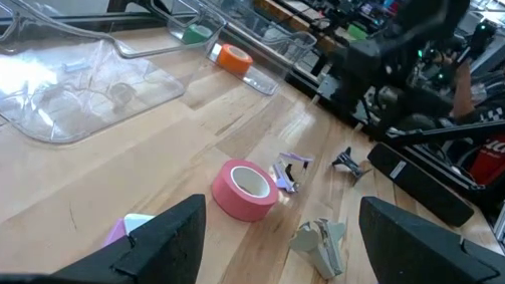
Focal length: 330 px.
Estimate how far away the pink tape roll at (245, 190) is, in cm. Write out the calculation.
Physical size ≈ 6.1 cm
Opposite edges: (220, 170), (269, 211)
Size in the image = √((269 - 220)² + (211 - 170)²) = 64 px
Distance from the camera = focal length · physical size / size in the image = 330 · 6.1 / 64 = 31.5 cm
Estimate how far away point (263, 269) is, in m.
0.277
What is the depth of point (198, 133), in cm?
38.9
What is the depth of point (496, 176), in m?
0.685
